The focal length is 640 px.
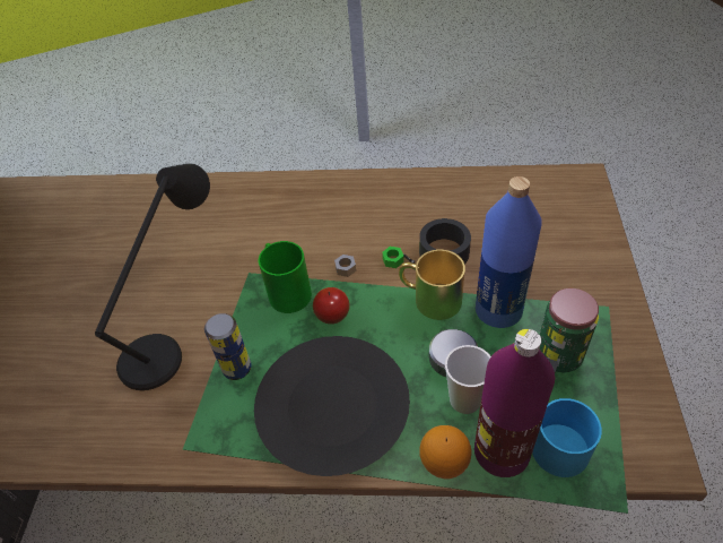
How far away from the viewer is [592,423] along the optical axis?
962mm

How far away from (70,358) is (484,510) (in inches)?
42.23

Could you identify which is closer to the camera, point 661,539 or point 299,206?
point 299,206

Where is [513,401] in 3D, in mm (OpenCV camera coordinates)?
(193, 164, 806)

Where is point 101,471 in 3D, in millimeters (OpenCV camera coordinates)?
(-423, 324, 1032)

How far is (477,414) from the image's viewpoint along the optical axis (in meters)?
1.05

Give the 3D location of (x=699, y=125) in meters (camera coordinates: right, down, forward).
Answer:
(1.375, -0.594, 2.585)

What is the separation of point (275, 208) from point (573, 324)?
2.309 ft

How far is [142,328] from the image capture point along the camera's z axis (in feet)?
3.99

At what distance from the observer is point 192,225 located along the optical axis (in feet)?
4.56

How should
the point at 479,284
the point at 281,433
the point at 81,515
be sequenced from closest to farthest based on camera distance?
the point at 281,433, the point at 479,284, the point at 81,515

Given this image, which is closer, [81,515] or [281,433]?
[281,433]

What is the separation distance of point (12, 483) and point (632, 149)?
2354 millimetres

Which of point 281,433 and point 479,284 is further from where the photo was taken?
point 479,284

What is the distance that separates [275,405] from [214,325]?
0.564 feet

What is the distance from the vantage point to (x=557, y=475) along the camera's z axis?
975mm

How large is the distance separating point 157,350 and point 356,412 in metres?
0.39

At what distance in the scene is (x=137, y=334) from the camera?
1208 millimetres

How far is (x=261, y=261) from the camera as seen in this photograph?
1170 mm

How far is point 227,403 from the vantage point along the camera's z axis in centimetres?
109.7

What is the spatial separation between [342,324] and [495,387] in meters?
0.43

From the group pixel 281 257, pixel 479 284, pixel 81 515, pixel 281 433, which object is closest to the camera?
pixel 281 433

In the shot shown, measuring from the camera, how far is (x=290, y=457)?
100.9 cm
